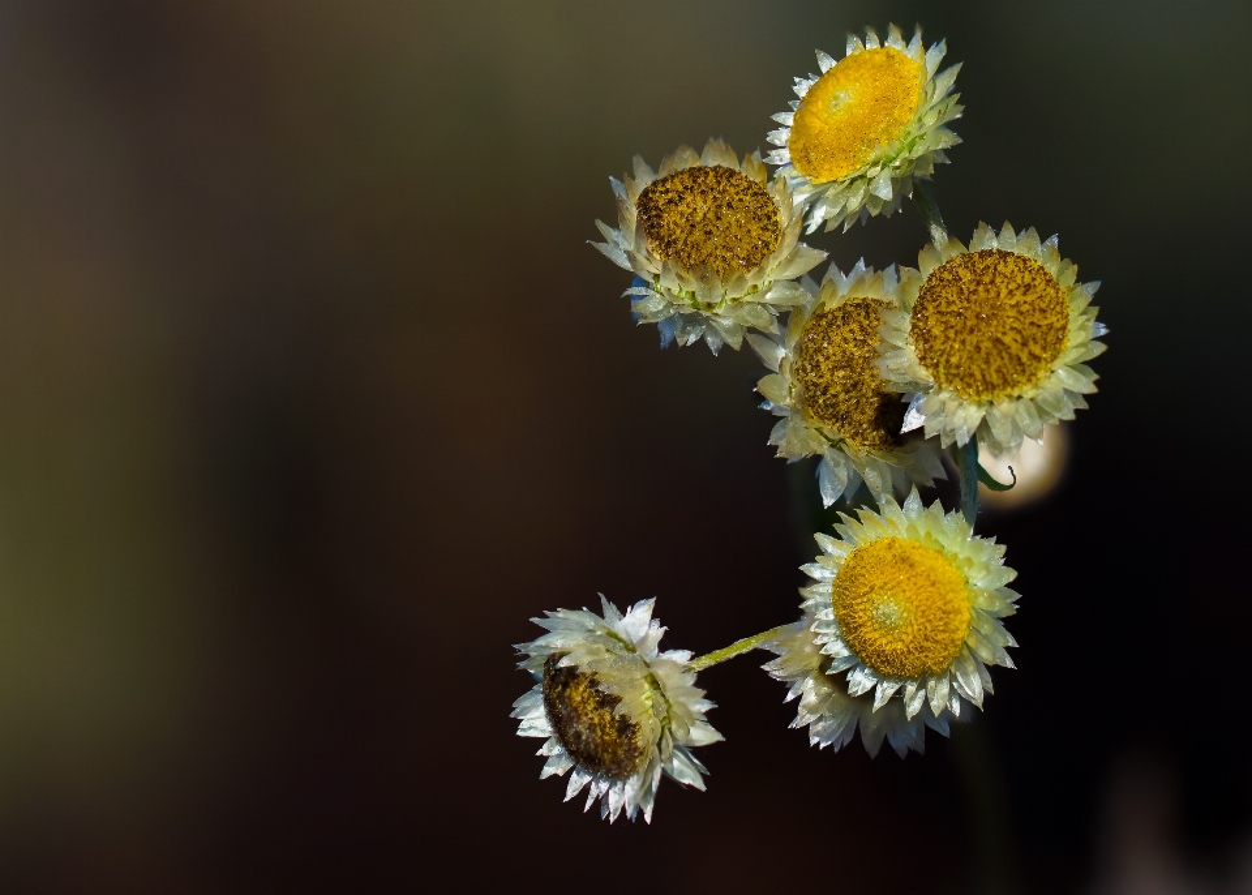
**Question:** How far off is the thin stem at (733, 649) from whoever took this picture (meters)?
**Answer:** ~0.114 m.

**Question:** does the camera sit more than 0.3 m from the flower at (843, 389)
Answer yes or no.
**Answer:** No.

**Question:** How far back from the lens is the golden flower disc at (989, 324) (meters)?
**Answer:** ~0.109 m.

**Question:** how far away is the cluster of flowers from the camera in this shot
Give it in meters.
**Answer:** ~0.119 m.

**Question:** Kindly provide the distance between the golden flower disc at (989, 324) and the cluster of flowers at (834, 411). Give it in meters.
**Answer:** ~0.017 m.

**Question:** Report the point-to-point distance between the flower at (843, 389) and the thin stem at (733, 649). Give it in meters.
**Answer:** ~0.026 m.

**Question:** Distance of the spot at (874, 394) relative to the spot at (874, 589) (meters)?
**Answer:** ~0.018 m.

